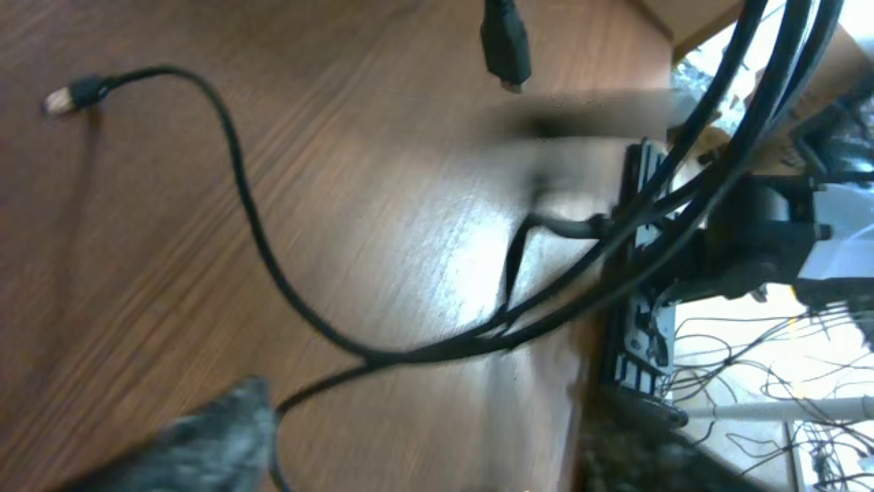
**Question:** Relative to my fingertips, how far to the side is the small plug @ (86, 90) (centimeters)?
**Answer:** 22 cm to the left

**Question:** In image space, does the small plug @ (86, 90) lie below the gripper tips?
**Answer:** no

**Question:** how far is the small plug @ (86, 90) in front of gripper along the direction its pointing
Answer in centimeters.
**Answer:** 22 cm

